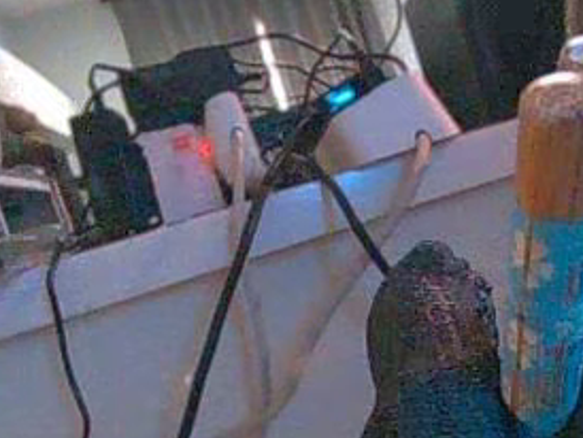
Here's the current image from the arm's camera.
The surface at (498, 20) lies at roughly 67 cm from the camera.
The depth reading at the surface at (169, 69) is 61 cm.
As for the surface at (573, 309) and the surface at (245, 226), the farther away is the surface at (245, 226).
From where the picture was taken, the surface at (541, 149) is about 6 cm away.
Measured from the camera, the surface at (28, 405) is 55 cm away.
